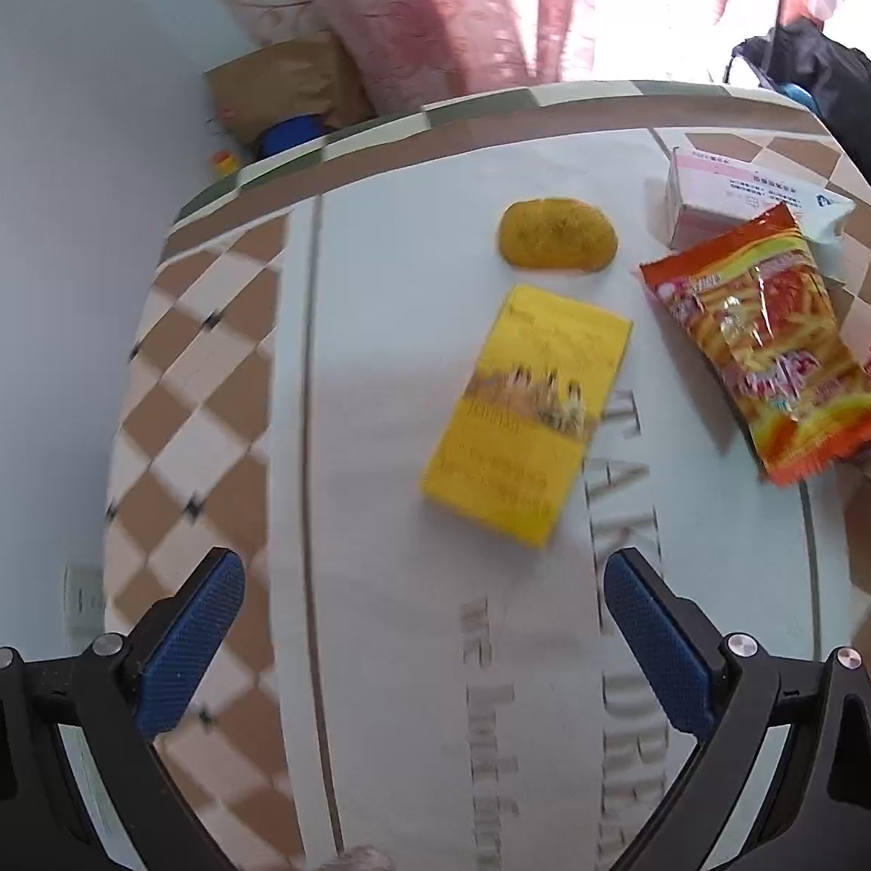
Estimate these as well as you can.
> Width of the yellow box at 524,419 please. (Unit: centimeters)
It measures about 4.9 centimeters.
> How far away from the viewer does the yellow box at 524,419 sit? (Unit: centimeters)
Roughly 15.9 centimeters from the viewpoint.
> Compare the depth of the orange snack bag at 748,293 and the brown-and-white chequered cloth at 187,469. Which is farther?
I'd go with the brown-and-white chequered cloth.
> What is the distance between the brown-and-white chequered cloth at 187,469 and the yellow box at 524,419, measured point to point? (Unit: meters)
It comes to 0.175 meters.
